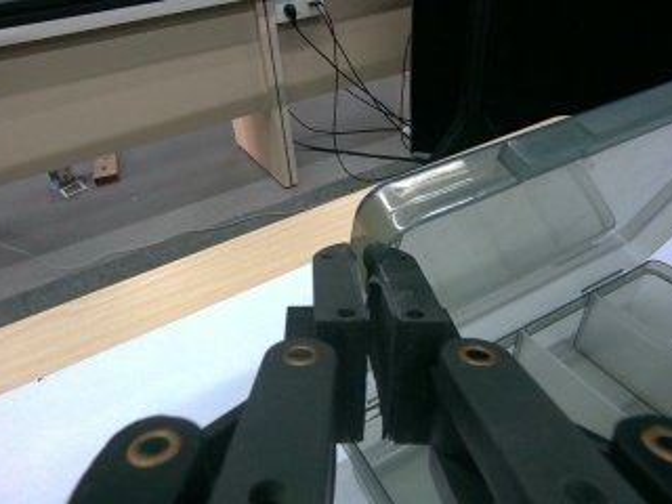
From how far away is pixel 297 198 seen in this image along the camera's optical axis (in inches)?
68.76

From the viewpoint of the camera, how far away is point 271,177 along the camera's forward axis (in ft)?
6.281

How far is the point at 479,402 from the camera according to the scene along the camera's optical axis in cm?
6.2

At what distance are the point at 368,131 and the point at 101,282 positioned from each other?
1.352m

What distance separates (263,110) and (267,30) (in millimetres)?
271

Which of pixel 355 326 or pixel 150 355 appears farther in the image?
pixel 150 355

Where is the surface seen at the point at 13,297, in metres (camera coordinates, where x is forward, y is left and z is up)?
(1.398, 1.022, -0.143)

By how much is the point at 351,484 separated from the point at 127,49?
1.434m

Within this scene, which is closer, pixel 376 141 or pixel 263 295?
pixel 263 295

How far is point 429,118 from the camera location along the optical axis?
4.888ft

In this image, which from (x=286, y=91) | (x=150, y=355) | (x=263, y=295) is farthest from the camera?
(x=286, y=91)

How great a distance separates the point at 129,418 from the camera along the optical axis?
0.243 metres

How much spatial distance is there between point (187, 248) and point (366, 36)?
975 millimetres

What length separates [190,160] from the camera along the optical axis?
2111mm

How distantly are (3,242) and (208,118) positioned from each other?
0.930 meters

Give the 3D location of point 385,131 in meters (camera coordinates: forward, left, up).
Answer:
(2.154, -0.232, 0.570)

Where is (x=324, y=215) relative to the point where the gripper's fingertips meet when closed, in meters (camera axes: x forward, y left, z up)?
(0.318, 0.018, 0.041)

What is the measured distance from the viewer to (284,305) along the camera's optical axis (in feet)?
0.999

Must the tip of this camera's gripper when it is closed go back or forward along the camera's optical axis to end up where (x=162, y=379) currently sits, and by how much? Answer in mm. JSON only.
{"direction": "forward", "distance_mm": 151}

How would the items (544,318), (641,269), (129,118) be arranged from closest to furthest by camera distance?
(544,318) → (641,269) → (129,118)

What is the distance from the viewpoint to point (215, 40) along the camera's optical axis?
1405mm

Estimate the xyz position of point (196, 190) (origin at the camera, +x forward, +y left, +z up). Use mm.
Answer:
(1876, 582, 259)

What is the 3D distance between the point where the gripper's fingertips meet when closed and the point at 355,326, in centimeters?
3.3

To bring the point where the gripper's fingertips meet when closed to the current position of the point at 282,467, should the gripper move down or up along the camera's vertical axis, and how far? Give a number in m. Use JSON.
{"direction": "down", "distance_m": 0.018}

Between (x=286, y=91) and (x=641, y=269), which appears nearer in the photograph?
(x=641, y=269)

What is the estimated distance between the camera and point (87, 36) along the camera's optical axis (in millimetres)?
1232

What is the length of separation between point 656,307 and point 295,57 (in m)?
1.496
